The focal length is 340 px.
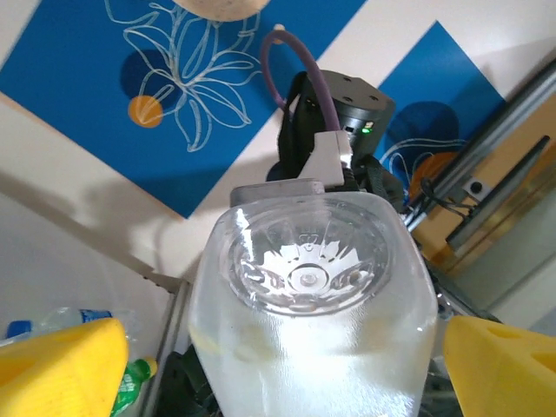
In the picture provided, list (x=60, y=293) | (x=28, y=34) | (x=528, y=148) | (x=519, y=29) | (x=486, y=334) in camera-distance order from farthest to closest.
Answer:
(x=528, y=148)
(x=519, y=29)
(x=28, y=34)
(x=60, y=293)
(x=486, y=334)

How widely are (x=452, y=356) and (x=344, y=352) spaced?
0.035 meters

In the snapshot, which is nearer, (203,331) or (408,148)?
(203,331)

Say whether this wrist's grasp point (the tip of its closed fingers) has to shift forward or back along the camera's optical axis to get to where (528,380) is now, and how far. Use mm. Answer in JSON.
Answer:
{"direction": "back", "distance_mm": 31}

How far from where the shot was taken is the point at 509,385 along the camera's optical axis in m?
0.068

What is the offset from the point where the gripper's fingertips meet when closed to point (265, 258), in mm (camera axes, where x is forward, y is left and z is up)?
(1, 5, 21)

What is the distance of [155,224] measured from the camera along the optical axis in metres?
0.722

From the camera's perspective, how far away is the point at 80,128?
0.636 metres

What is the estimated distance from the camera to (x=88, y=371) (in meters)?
0.078

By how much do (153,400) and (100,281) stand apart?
227 millimetres

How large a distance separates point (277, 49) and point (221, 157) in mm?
228

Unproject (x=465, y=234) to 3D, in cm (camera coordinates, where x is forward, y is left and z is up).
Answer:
(57.5, -31.6, -4.4)

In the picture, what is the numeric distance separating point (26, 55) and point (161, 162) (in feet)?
0.926

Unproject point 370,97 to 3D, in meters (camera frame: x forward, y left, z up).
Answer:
(0.230, -0.062, 0.074)

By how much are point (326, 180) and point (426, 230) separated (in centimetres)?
79.0

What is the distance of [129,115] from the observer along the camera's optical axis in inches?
25.10

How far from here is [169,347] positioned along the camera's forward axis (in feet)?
1.913

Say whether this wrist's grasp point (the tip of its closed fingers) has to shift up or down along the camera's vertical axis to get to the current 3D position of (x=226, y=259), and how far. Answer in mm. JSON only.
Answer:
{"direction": "up", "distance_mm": 21}

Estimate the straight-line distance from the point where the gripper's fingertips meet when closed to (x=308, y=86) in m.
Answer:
0.164

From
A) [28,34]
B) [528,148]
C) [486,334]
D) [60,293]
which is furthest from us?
[528,148]

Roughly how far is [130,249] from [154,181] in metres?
0.168

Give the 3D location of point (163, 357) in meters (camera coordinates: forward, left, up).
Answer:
(0.558, 0.189, -0.246)

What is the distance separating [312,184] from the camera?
0.142m

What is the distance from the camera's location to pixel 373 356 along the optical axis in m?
0.077

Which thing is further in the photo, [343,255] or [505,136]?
[505,136]

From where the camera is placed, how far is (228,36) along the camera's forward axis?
60.8cm

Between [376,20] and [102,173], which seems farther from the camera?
[102,173]
